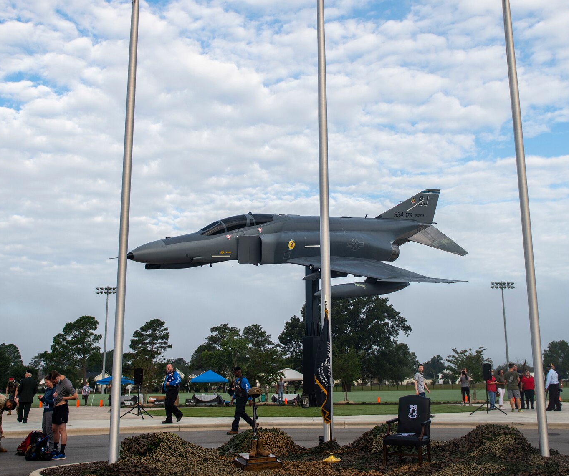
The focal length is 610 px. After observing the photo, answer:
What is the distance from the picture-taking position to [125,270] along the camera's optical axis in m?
10.4

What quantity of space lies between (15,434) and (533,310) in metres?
14.5

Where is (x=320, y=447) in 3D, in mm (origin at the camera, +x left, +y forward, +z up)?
(-671, 11153, -3784)

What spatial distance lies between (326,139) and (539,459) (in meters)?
7.12

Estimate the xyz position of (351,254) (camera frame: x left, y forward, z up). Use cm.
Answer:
(-265, 2385, -64)

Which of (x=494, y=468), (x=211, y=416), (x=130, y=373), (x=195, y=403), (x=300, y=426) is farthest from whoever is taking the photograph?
(x=130, y=373)

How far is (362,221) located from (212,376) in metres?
31.5

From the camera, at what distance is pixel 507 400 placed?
32.5m

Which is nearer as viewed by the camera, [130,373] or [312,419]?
[312,419]

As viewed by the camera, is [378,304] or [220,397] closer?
[220,397]

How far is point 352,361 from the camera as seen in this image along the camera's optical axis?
44.4m

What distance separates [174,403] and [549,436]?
430 inches

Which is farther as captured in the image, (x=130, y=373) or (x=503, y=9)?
(x=130, y=373)

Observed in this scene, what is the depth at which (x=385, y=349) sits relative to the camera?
256 ft

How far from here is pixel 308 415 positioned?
23074mm

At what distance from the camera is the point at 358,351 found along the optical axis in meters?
76.4

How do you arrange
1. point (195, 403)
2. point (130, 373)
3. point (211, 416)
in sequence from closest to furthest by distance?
point (211, 416), point (195, 403), point (130, 373)

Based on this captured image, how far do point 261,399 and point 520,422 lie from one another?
1343 inches

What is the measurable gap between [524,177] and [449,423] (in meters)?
10.1

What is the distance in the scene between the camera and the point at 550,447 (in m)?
12.8

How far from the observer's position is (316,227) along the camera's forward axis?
76.9ft

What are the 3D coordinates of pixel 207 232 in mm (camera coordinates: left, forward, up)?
(2776, 22279, 209)

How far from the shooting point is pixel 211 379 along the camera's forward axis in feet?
169
